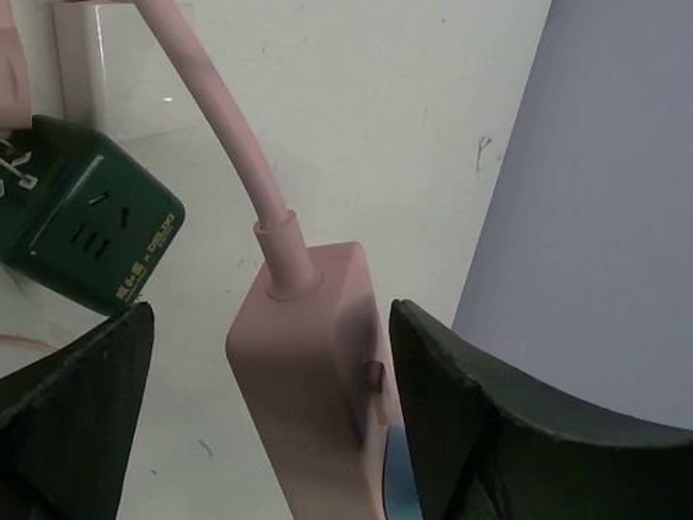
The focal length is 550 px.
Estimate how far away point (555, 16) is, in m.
0.777
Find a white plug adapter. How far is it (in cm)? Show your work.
Position in the image: (123, 90)
Endpoints: (120, 3), (135, 138)
Apparent span = √((135 − 120)² + (138 − 3)²) = 136 px
Physical span ≈ 5.4 cm
Depth = focal length × physical span ÷ apparent span = 550 × 5.4 ÷ 136 = 21.8 cm
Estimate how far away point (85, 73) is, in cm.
21.8
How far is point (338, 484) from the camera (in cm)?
16.1
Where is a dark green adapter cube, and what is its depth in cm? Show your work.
Position in the image: (84, 222)
Endpoints: (21, 272), (103, 136)
Apparent span = √((103 − 21)² + (272 − 136)²) = 159 px
Physical span ≈ 5.4 cm
Depth = focal length × physical span ÷ apparent span = 550 × 5.4 ÷ 159 = 18.7 cm
